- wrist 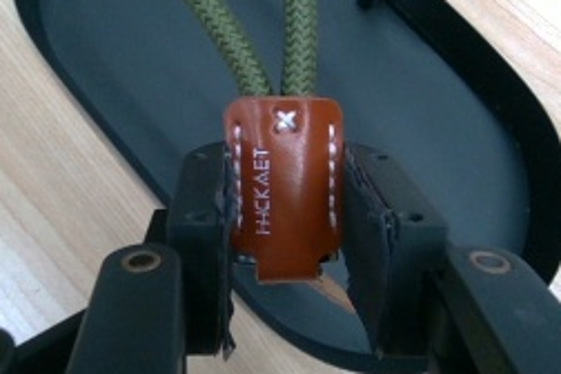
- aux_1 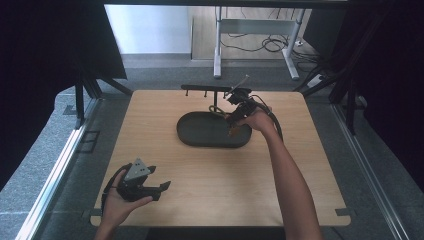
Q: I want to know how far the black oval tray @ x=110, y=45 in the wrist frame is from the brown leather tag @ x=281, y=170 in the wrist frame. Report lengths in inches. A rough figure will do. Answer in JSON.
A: {"answer_in": 8}
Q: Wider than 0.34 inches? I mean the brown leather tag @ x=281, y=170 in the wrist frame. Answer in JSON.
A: {"answer": true}
